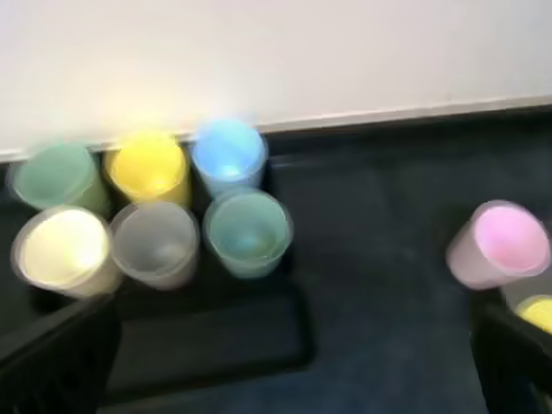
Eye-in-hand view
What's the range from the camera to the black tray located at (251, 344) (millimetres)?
385 mm.
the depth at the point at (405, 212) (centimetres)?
48 cm.
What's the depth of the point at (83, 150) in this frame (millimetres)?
Somewhere near 389 mm.
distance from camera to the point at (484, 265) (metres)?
0.38 m or so.
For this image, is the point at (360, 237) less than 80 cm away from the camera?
yes
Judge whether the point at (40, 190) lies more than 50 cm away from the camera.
no
